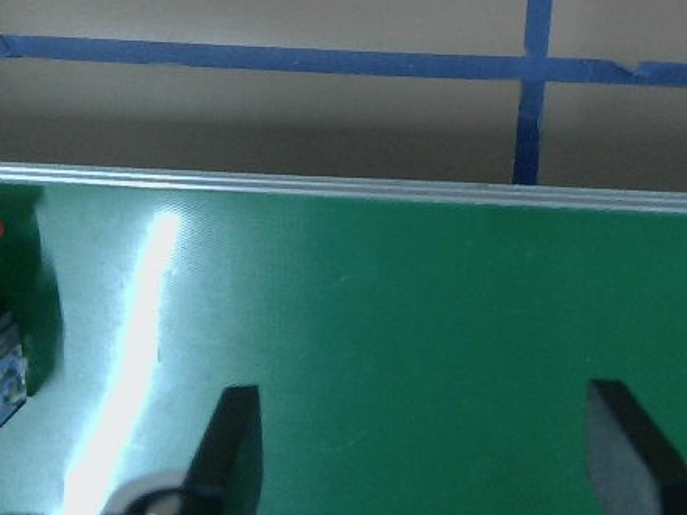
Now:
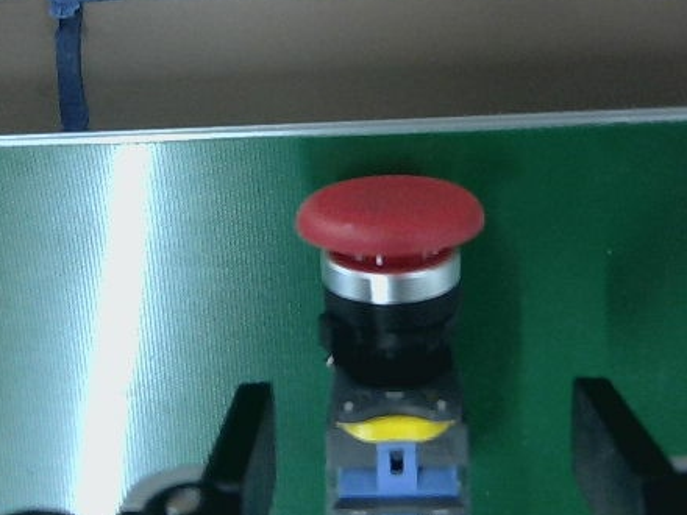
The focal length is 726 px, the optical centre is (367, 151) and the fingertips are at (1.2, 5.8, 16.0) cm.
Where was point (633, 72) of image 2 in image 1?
[389, 142]
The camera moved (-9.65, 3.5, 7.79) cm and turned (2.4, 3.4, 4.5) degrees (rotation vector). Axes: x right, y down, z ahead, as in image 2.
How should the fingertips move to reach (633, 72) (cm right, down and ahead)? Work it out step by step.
In image 1: (389, 142)
Lens distortion: small
Corrected for the turn = (389, 142) rotated by (-2.4, -3.4, -4.5) degrees = (346, 172)
Shift in x = 346 - 633 = -287 px
Pixels from centre = 346 - 367 = -21 px
Depth = (focal length * move right - pixels from centre * move ahead) / shift = (726 * (-9.65) - (-21) * 7.79) / (-287) = (-7005.9 - (-163.59)) / (-287) = -6842.31 / (-287) = 23.8 cm
Right of the camera = (x - centre x) * depth / focal length = (633 - 367) * 23.8 / 726 = 8.7 cm
Down from the camera = (y - centre y) * depth / focal length = (72 - 151) * 23.8 / 726 = -2.6 cm
Offset = (right, down, depth) - fingertips = (8.7, -2.6, 23.8) - (1.2, 5.8, 16.0) = (7.5, -8.4, 7.8) cm
Between the fingers? no
